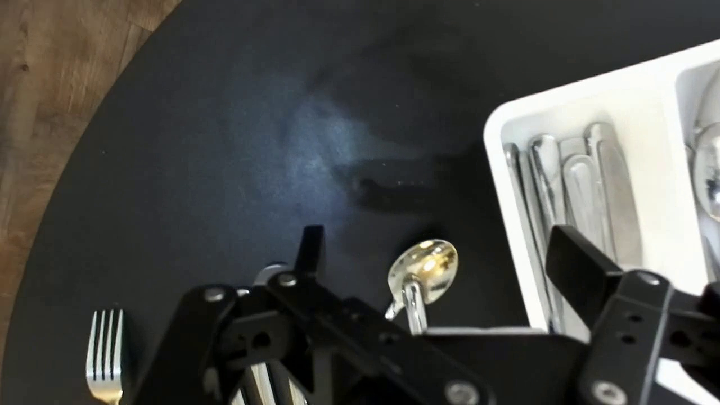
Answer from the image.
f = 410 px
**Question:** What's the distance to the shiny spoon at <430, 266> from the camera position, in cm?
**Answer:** 28.5 cm or so.

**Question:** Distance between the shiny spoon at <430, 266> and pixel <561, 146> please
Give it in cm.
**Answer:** Best guess: 11.5 cm.

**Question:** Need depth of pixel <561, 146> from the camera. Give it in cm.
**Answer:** Depth: 26.1 cm.

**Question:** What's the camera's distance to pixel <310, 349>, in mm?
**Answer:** Roughly 99 mm from the viewpoint.

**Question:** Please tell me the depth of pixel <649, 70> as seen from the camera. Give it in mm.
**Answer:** Looks like 226 mm.

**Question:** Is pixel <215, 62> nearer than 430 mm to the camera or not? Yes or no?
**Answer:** Yes

